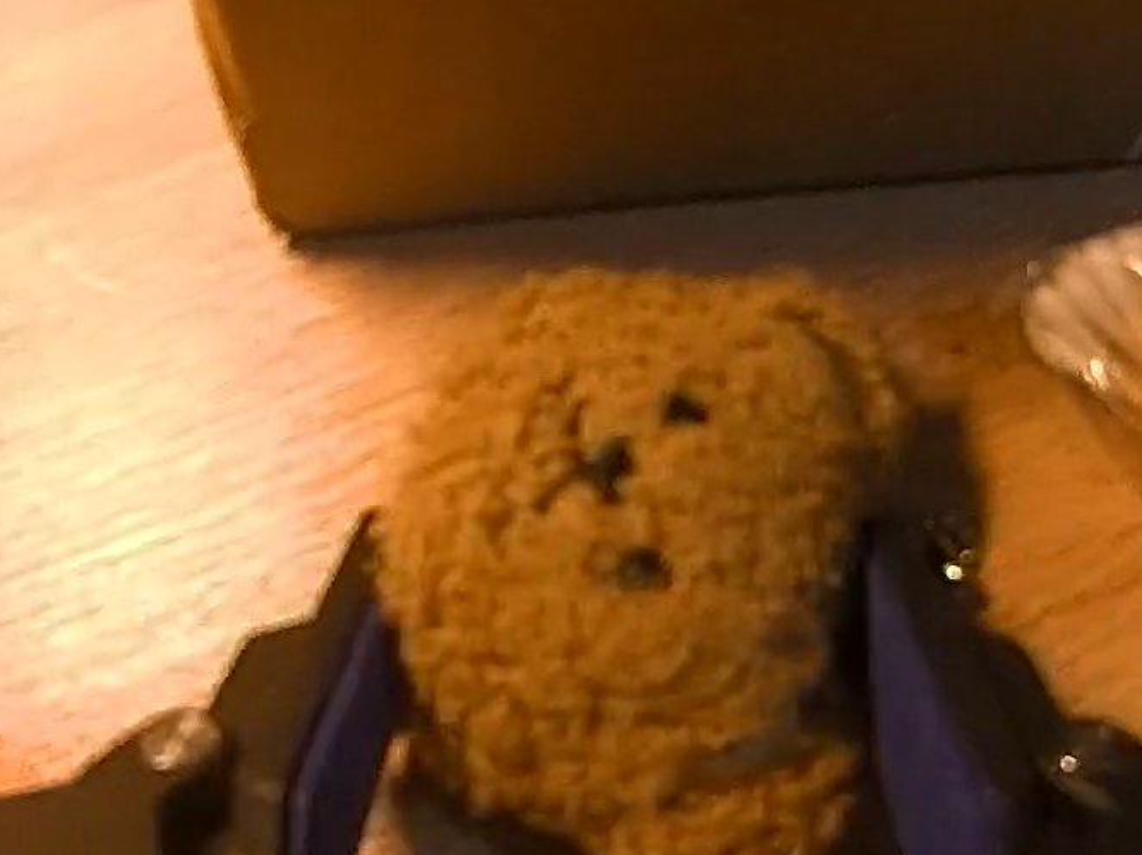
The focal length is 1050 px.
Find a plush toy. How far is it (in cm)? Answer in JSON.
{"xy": [618, 525], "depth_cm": 9.8}
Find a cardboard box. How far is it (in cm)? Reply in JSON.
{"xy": [446, 23], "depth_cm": 12.2}
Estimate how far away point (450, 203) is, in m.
0.16
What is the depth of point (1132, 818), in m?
0.07
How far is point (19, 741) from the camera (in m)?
0.11
